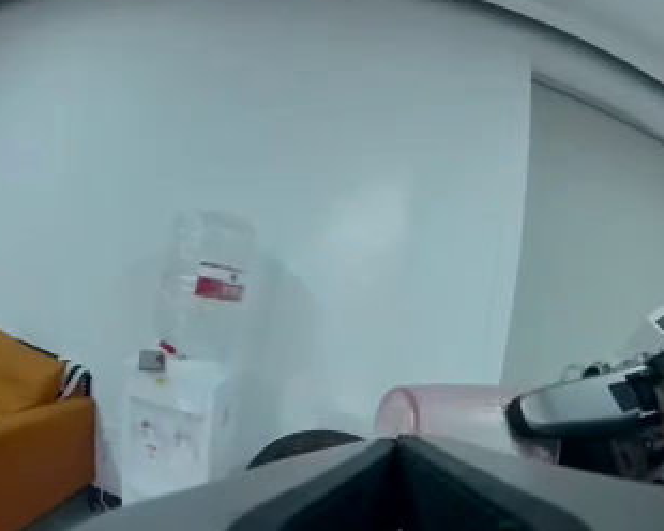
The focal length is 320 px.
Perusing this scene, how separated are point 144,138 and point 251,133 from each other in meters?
0.51

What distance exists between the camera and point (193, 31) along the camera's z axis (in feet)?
4.67

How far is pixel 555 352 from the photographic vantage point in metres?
1.26

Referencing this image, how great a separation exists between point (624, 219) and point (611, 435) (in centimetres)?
191.1

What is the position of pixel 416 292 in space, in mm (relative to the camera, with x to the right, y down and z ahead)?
(317, 102, 1183)

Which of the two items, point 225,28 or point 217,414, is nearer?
point 217,414

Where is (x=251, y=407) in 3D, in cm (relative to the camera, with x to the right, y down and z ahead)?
(-31.3, 53.0, 116.3)

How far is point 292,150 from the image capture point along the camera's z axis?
1.29 metres

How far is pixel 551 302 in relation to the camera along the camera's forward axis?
4.237ft

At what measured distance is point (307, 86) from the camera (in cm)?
133.4

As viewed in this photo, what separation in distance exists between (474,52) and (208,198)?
140.4cm

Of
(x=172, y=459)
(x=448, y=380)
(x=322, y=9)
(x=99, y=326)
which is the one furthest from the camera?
(x=322, y=9)

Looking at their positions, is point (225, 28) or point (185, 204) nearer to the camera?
point (185, 204)

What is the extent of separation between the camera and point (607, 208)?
1348mm

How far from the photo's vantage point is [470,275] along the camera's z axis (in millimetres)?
1178

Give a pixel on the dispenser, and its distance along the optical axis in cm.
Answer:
[178, 425], 87.7 cm

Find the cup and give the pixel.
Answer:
(440, 410)

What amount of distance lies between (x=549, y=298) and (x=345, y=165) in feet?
3.65

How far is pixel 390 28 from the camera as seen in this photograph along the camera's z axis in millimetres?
1361
